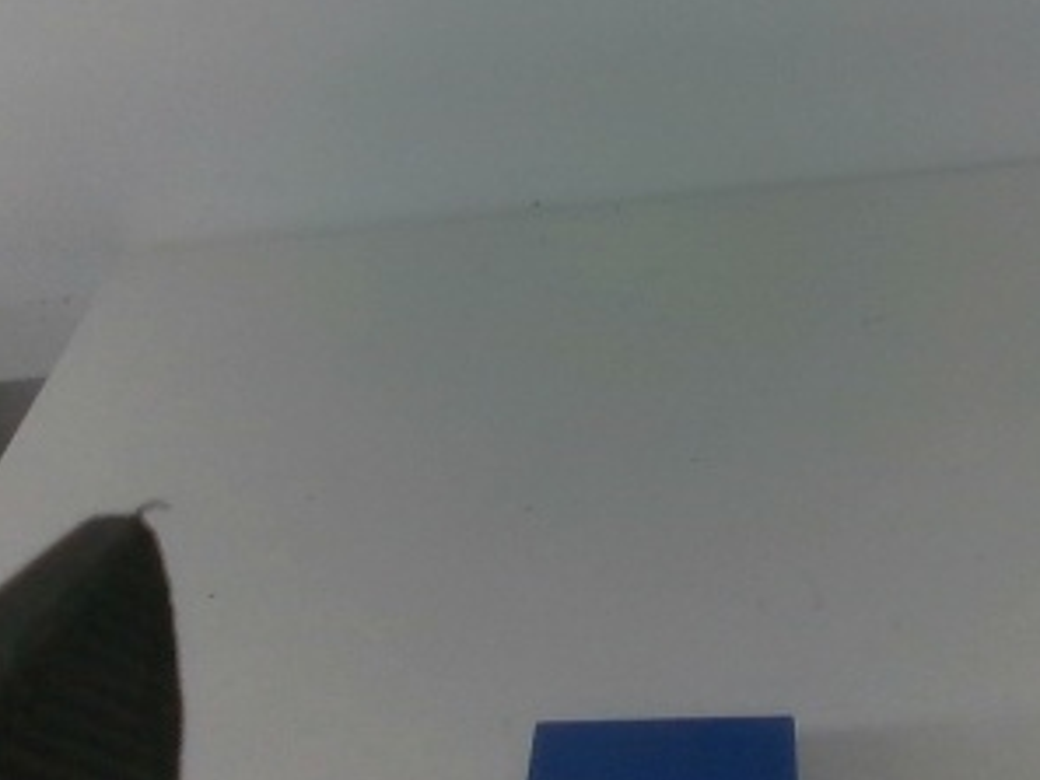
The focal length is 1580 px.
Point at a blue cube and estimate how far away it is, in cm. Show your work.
Position in the image: (663, 774)
Edge pixels: (527, 778), (796, 778)
Span in the image = 796 - 527 = 269 px
Real span: about 5.0 cm
Distance = focal length * real span / span in the image = 1580 * 5.0 / 269 = 29.4 cm
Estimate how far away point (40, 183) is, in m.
0.641
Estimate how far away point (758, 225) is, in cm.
61.8
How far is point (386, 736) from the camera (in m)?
0.388
